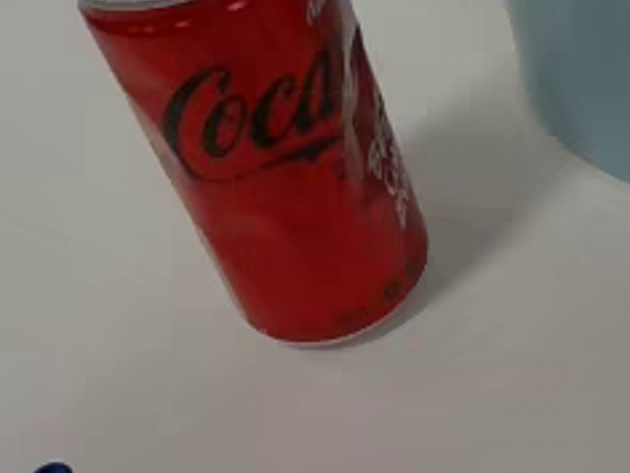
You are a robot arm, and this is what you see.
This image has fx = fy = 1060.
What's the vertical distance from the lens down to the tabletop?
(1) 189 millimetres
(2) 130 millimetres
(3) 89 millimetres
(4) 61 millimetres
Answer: (1) 189 millimetres
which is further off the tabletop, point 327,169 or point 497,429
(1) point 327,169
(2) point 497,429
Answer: (1) point 327,169
